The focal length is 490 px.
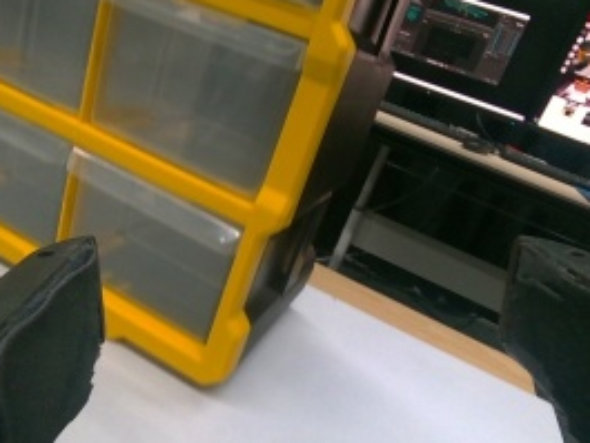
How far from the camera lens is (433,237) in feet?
5.606

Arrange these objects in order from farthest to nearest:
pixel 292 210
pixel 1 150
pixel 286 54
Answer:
1. pixel 1 150
2. pixel 292 210
3. pixel 286 54

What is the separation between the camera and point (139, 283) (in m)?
0.286

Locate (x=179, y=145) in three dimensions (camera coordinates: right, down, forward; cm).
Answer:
(-6.2, -4.0, 25.5)

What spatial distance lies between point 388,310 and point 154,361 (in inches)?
11.09

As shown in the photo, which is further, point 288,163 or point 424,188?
point 424,188

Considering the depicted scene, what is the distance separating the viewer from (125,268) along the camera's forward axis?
0.288 meters

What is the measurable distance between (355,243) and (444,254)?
31.5 centimetres

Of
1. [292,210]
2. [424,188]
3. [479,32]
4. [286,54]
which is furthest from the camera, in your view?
[424,188]

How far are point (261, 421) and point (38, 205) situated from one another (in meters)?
0.194

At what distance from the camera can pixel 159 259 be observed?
276mm

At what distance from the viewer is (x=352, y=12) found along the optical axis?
0.220 meters

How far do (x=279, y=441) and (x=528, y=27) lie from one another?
1.522 metres

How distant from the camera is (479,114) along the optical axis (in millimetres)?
1547

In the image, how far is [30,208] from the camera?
11.99 inches

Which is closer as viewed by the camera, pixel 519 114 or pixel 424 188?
pixel 519 114

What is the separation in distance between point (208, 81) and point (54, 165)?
118mm

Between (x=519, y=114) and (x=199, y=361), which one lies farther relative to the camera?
(x=519, y=114)

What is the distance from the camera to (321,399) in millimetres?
315

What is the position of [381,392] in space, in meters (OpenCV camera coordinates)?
(0.061, 0.121, 0.346)

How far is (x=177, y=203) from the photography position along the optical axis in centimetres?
25.6

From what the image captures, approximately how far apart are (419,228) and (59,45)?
1.566 meters

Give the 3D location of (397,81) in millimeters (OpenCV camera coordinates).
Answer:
(330, -456, 1603)
